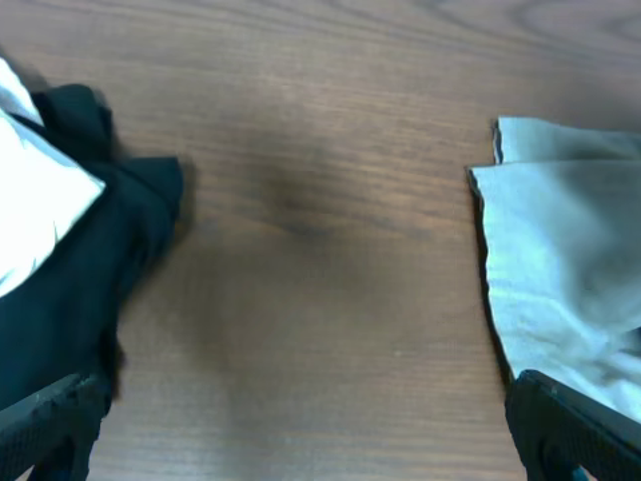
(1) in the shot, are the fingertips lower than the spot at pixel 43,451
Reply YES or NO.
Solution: NO
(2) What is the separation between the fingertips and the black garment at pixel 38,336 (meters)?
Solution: 0.156 meters
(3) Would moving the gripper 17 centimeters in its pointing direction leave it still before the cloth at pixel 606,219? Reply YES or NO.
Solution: YES
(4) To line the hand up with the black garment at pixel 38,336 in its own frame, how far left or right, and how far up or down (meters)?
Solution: Left 0.120 meters and down 0.051 meters
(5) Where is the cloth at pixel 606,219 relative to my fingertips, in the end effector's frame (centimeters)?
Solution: Right 24.9 centimeters, down 6.8 centimeters and forward 25.8 centimeters
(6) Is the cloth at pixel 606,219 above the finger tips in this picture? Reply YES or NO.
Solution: YES
